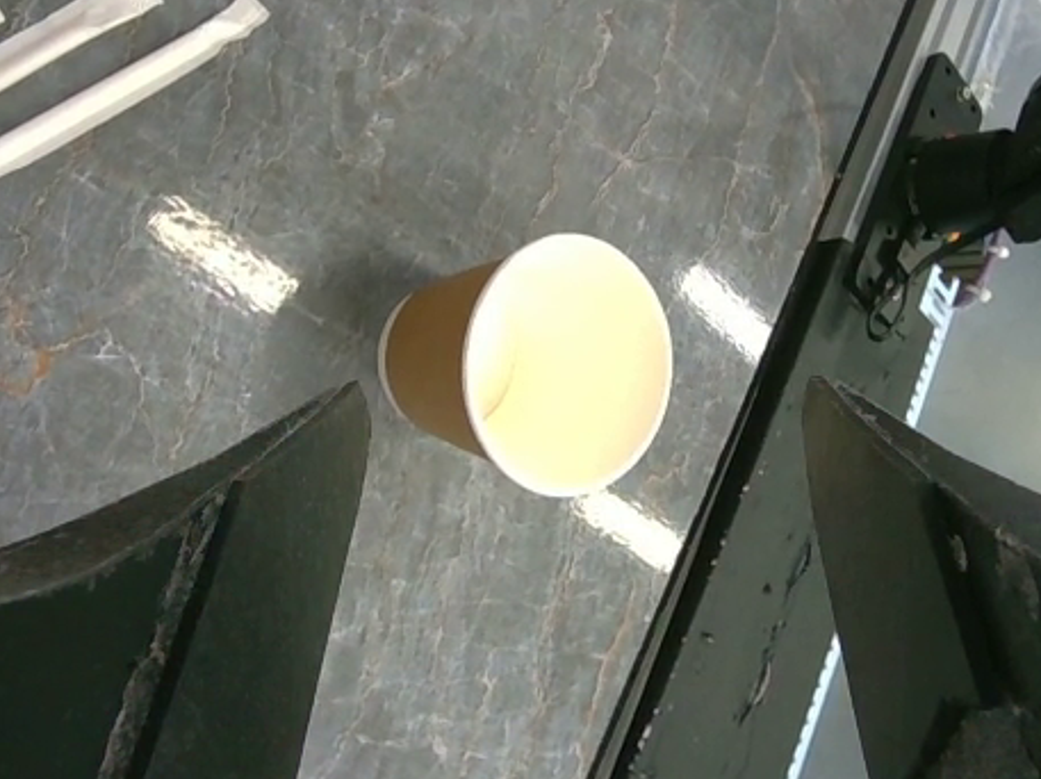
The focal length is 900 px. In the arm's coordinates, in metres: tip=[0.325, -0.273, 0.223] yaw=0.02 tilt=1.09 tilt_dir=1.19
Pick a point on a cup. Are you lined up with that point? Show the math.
Cup: at (529, 361)
Going straight down, the gripper lands at: (232, 382)
Gap right in the picture ≈ 0.118 m
Gap up in the picture ≈ 0.007 m
Picture right, in the arm's axes = (cos(yaw), sin(yaw)) = (cos(0.02), sin(0.02)) = (1.000, 0.020)
Picture up, in the arm's axes = (-sin(yaw), cos(yaw)) = (-0.020, 1.000)
Move = gap right × picture right + gap up × picture up = 0.118 × (1.000, 0.020) + 0.007 × (-0.020, 1.000) = (0.118, 0.009) m
Target = tip + move = (0.325, -0.273) + (0.118, 0.009) = (0.443, -0.264) m
Length of the move = √(0.118² + 0.009²) = 0.118 m
Lined up (within 0.02 m)? 0.118 ≥ 0.02, so no
